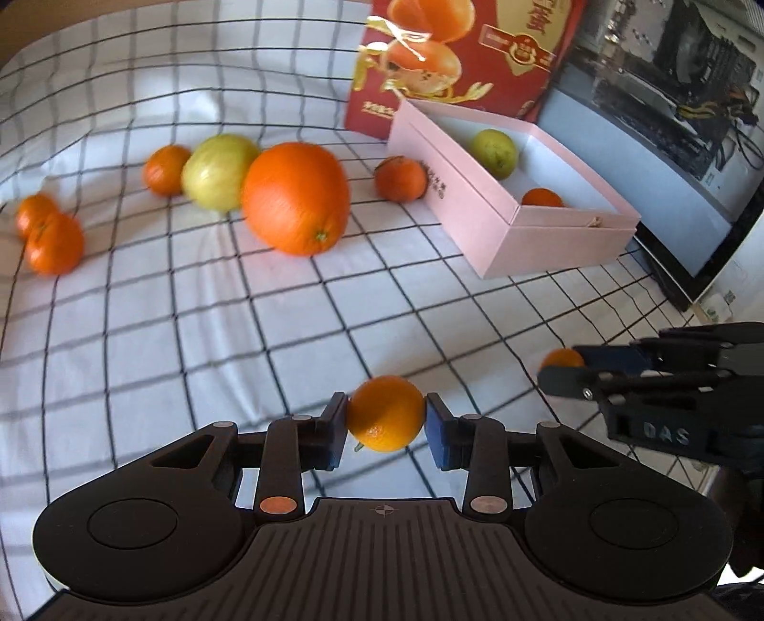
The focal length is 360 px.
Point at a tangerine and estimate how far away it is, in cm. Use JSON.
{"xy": [386, 410], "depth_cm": 13.5}
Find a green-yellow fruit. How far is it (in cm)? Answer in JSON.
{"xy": [213, 175], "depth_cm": 20.8}
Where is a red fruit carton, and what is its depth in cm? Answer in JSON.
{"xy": [492, 57], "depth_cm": 30.8}
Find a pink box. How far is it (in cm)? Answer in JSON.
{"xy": [502, 236], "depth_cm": 22.8}
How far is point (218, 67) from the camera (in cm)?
27.3
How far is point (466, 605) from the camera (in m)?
0.037
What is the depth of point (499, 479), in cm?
6.9
